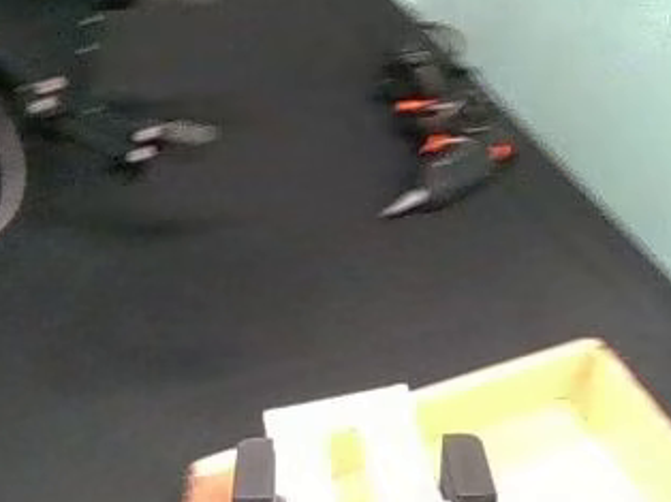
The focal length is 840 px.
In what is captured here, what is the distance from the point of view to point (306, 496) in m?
0.154

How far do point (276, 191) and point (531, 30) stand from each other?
1.945 ft

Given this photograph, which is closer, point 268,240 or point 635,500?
point 635,500

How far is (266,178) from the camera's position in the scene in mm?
486

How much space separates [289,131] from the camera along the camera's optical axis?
525 millimetres

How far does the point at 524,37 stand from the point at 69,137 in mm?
756

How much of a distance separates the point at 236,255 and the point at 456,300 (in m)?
0.119

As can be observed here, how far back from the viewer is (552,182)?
0.555 m

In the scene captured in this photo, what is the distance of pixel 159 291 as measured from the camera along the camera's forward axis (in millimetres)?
404

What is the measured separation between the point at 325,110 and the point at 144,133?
23.6 centimetres

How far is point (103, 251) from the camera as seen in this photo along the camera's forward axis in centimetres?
41.2

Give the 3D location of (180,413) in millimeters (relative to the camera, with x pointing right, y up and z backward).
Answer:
(-66, -68, -359)

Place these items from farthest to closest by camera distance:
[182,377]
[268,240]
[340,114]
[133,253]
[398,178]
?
[340,114], [398,178], [268,240], [133,253], [182,377]

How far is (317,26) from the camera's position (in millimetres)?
631

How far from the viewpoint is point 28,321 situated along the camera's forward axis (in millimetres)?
371

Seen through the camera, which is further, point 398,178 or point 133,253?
point 398,178

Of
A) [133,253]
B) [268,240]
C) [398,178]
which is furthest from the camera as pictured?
[398,178]

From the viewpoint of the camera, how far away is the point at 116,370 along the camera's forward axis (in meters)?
0.365

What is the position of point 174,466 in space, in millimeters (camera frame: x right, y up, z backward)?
(-65, -86, -340)

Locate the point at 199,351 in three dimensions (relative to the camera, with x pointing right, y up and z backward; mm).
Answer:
(-62, -45, -385)

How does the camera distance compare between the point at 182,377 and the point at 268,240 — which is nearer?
the point at 182,377

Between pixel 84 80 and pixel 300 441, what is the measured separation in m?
0.219

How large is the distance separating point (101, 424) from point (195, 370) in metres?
0.049
